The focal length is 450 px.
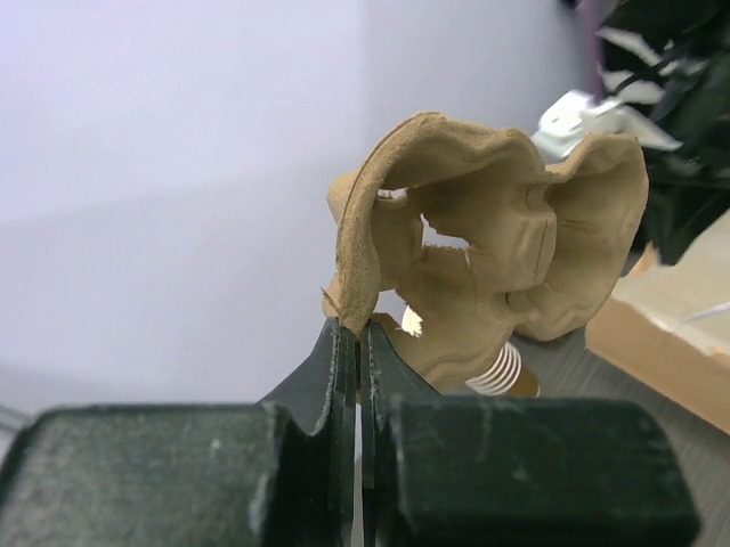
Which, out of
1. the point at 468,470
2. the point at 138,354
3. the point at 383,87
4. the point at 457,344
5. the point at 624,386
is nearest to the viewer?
the point at 468,470

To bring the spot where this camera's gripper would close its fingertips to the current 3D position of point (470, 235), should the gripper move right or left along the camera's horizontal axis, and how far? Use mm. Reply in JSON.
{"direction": "right", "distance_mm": 48}

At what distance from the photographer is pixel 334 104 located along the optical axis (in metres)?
0.735

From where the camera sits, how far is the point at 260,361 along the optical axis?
0.776 m

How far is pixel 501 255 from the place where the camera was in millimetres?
189

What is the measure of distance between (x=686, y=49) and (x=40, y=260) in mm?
724

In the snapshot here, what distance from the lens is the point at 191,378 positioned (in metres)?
0.726

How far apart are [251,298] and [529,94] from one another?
691 millimetres

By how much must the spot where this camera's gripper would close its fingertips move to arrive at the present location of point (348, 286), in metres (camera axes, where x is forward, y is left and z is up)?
(-0.017, 0.002, 0.015)

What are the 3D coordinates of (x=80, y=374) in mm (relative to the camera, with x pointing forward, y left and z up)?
(649, 418, -144)

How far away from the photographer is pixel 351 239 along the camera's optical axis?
129 millimetres

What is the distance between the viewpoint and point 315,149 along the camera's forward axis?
737 millimetres

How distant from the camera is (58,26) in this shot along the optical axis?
0.552 meters

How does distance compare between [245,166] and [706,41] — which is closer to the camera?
[706,41]

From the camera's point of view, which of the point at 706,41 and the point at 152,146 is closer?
the point at 706,41

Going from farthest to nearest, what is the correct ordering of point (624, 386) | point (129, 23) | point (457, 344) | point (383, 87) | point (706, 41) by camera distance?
point (383, 87) → point (624, 386) → point (129, 23) → point (706, 41) → point (457, 344)

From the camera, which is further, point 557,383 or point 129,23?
point 557,383

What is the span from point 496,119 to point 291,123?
0.428m

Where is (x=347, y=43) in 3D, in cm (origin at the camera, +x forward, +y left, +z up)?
(72.2, 3.0, 37.7)

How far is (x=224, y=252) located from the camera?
70.6cm

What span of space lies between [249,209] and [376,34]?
1.184ft

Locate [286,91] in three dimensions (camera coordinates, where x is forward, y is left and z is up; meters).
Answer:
(0.695, 0.123, 0.287)

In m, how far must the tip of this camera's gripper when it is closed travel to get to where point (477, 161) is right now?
0.070

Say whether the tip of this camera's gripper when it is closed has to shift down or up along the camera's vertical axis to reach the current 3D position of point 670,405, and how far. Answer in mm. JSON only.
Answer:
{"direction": "down", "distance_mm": 151}

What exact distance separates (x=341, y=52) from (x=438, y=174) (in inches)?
25.98

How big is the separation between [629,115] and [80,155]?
2.077 feet

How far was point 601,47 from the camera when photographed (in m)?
0.800
